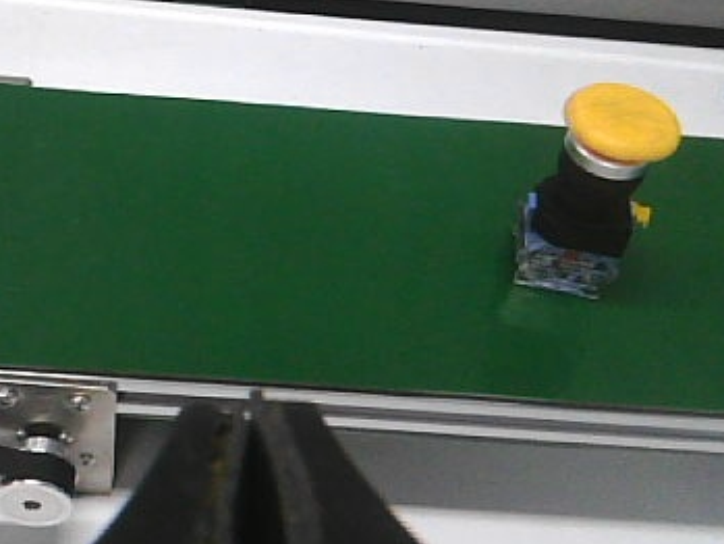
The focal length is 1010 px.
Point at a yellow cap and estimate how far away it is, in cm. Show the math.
Pixel: (625, 125)
Opposite edges: (569, 123), (677, 123)
Span in pixels = 677 − 569 = 108 px
Physical span ≈ 3.6 cm
Distance from the camera = focal length × physical span ÷ span in pixels = 1010 × 3.6 ÷ 108 = 33.7 cm
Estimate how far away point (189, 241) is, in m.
0.38
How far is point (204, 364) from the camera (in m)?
0.34
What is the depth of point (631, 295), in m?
0.38
